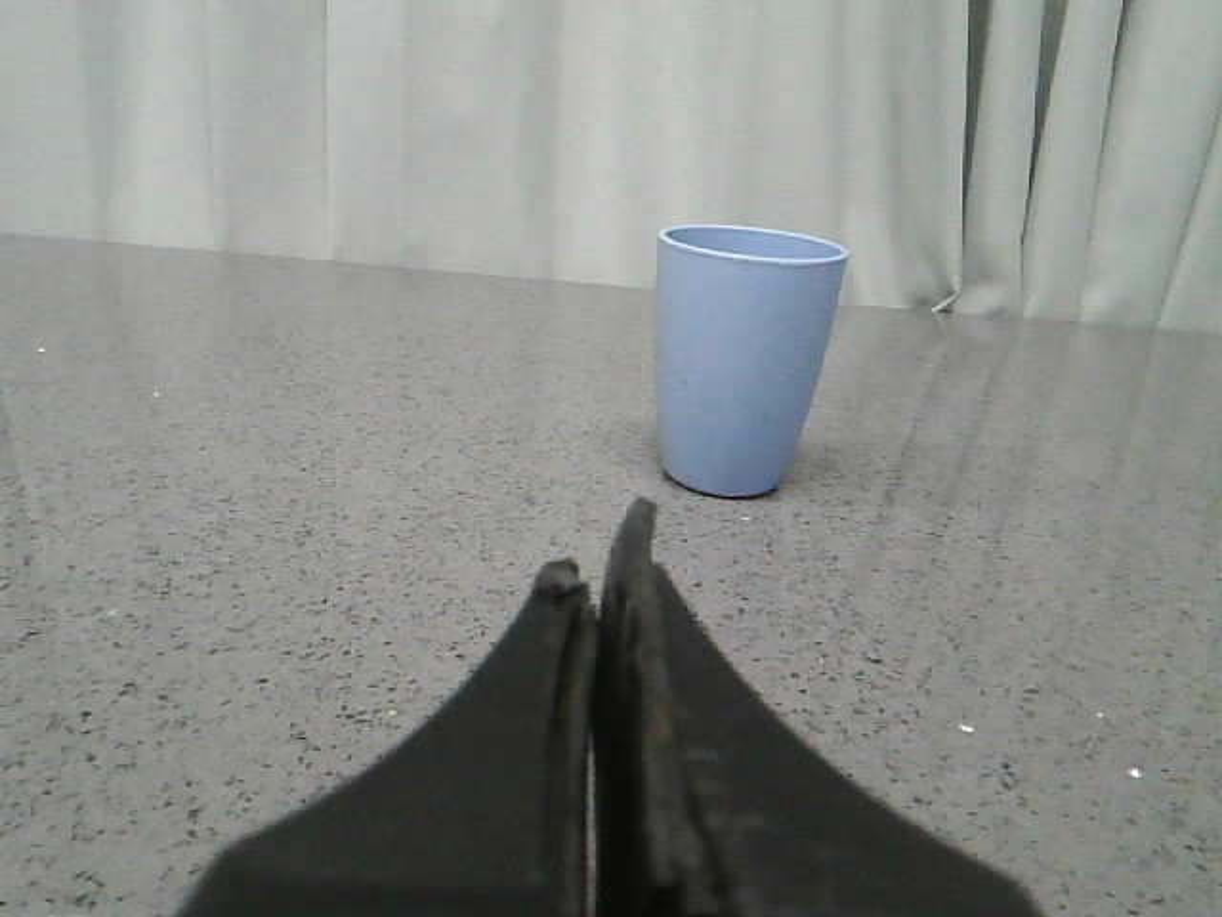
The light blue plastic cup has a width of 6.8 cm.
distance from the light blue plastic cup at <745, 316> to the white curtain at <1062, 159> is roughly 53.3 cm
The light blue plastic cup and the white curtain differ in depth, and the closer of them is the light blue plastic cup.
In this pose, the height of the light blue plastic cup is 10.6 cm.
